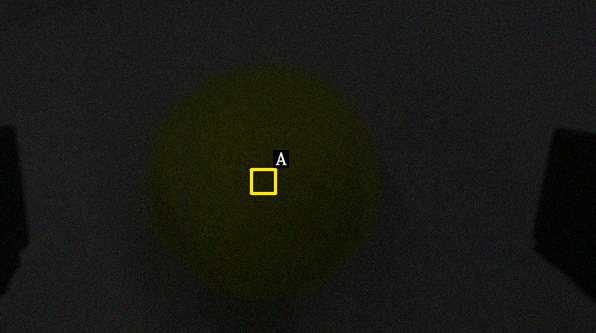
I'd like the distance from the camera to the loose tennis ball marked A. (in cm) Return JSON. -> {"value_cm": 12.3}
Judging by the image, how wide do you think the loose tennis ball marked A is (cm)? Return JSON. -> {"value_cm": 6.0}
